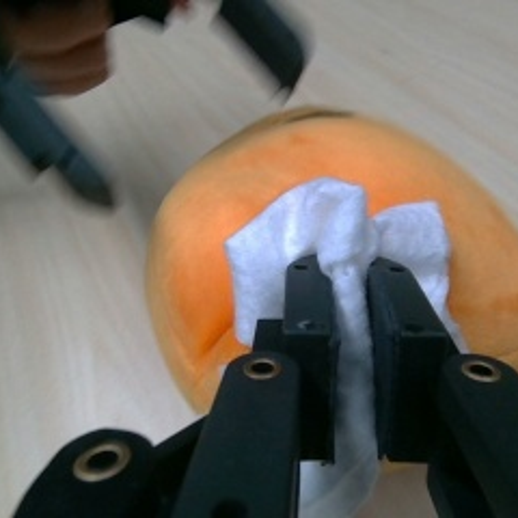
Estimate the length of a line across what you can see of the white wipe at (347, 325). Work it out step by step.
Actual span: about 6.2 cm
Endpoints: (329, 180), (369, 491)
Apparent span = sqrt((369 - 329)^2 + (491 - 180)^2) = 314 px
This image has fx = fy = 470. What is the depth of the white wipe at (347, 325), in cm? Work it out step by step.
Depth = focal length * actual span / apparent span = 470 * 6.2 / 314 = 9.3 cm
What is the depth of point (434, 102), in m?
0.320
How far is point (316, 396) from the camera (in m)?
0.074
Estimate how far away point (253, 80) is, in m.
0.364
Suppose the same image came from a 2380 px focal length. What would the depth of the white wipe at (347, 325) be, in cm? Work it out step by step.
Depth = focal length * actual span / apparent span = 2380 * 6.2 / 314 = 47.0 cm
